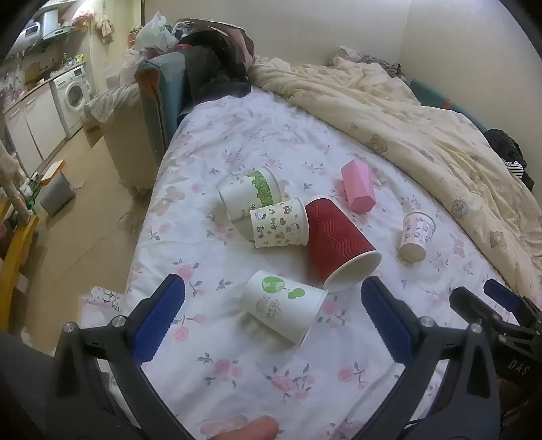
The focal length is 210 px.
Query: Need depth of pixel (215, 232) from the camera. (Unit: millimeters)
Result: 308 millimeters
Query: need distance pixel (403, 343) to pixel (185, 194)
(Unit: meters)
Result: 0.35 meters
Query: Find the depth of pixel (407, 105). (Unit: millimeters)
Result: 753 millimeters
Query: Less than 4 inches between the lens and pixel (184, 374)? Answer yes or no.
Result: no
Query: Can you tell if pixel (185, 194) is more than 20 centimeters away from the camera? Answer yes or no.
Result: yes
